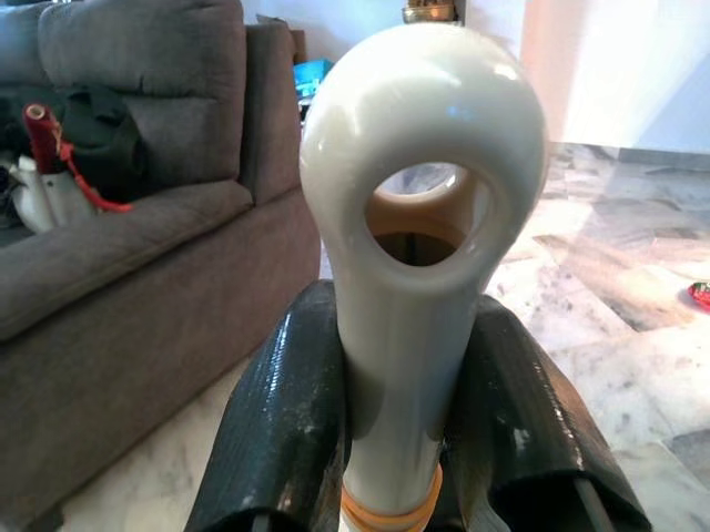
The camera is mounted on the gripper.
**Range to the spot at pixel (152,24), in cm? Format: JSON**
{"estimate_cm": 87.5}

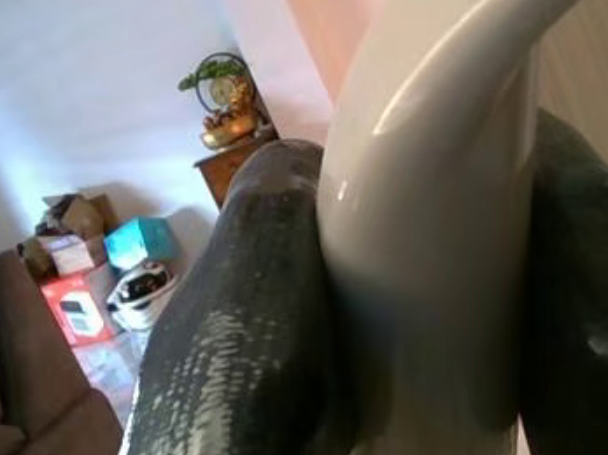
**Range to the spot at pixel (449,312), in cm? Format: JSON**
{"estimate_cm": 6.9}

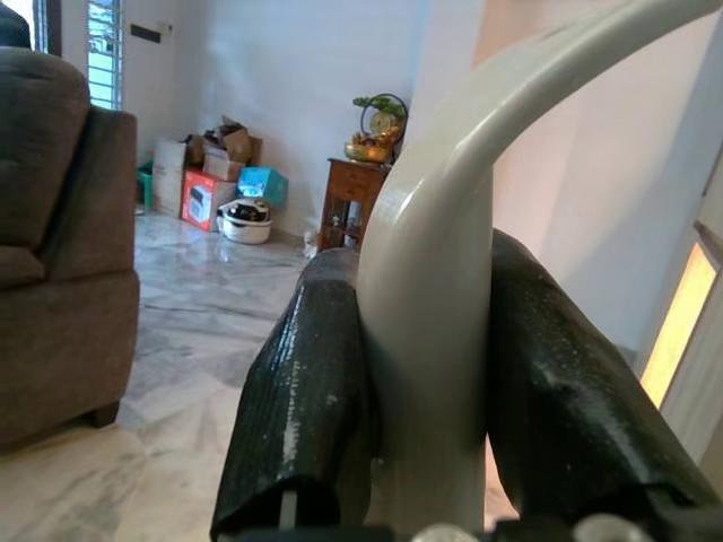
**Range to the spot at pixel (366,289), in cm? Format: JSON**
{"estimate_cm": 6.7}

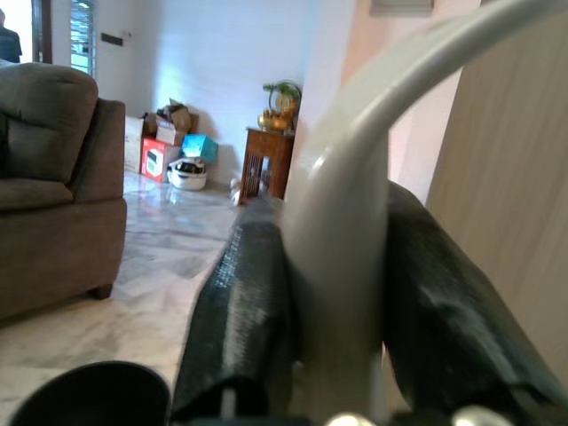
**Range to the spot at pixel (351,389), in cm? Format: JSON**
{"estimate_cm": 7.3}

